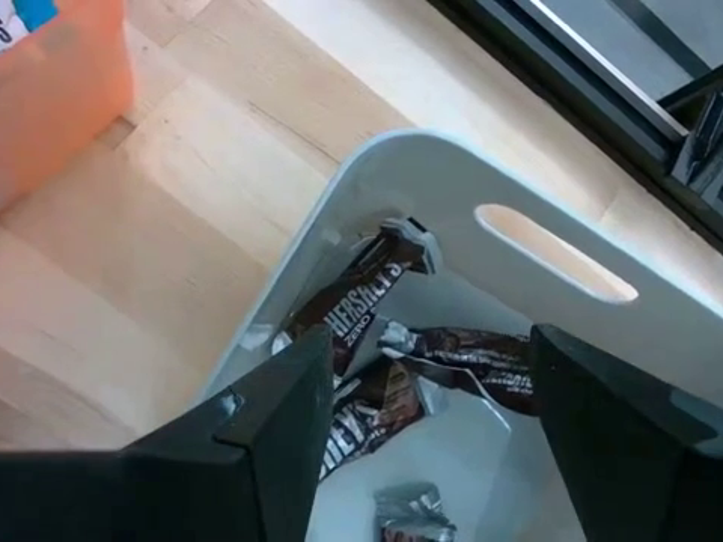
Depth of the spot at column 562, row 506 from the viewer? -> I'd say 18.9 cm.
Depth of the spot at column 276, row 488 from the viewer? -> I'd say 6.7 cm.
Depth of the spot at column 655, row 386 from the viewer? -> I'd say 7.4 cm.
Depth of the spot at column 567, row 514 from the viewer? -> I'd say 18.9 cm.
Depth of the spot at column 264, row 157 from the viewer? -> I'd say 19.7 cm.
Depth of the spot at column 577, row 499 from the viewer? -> I'd say 8.5 cm.
